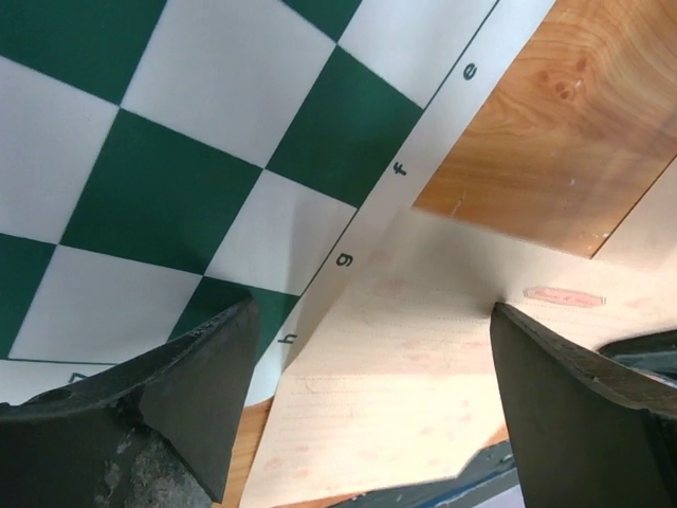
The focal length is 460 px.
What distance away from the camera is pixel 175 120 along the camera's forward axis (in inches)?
4.28

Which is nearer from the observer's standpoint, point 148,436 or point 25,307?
point 148,436

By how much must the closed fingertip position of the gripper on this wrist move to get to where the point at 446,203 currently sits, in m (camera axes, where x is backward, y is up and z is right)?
(-0.022, 0.038, 0.029)

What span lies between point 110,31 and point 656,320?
19.1 cm

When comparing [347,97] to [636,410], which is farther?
[347,97]

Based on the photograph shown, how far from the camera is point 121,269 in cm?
12.5

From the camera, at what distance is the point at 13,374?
0.13 m

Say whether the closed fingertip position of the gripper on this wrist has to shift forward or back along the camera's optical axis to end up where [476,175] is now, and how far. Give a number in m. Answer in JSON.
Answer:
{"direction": "forward", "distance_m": 0.020}

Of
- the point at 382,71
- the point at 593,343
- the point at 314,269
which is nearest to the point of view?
the point at 382,71

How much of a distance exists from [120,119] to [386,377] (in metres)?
0.16

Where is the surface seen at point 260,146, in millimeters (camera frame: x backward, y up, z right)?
(-122, 28, -20)

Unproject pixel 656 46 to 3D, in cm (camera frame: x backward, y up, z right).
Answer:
(-17.2, 8.4, 12.7)

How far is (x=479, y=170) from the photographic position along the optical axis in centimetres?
16.8

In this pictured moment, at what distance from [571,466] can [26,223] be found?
127mm

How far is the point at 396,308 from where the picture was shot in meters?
0.19

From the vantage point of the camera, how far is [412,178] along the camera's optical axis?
0.15 m

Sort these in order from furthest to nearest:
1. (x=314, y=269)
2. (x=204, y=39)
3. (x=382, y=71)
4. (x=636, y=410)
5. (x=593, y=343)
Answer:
(x=593, y=343) → (x=314, y=269) → (x=382, y=71) → (x=204, y=39) → (x=636, y=410)

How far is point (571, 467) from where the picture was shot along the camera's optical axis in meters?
0.09

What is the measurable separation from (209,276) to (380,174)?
6.1 centimetres

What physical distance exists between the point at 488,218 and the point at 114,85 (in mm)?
142

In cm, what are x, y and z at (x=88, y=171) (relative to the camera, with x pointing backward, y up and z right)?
(-10.7, 1.8, -5.6)

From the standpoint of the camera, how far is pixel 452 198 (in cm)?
17.0

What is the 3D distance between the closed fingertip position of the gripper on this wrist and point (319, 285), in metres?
0.03

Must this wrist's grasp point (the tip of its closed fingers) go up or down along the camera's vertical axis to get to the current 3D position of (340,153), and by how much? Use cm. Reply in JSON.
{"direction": "up", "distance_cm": 4.8}

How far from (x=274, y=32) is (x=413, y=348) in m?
0.15

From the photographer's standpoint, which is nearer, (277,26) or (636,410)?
(636,410)

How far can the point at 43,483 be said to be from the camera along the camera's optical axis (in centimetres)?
5.9
